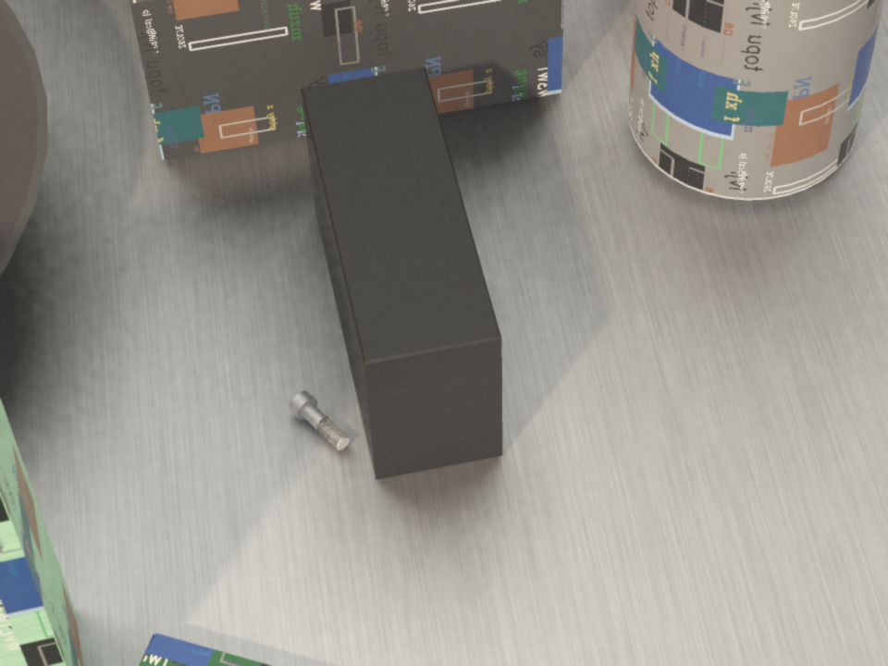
Input: Okay, pixel [884, 19] versus the block located at [404, 274]: which one's closer to the camera?
Output: block located at [404, 274]
Input: what depth is the bolt located at [317, 418] at
Use centimetres.
Output: 59.3
Input: So how far away from us is pixel [870, 22] in this picture (centimetres)?
Output: 60.0
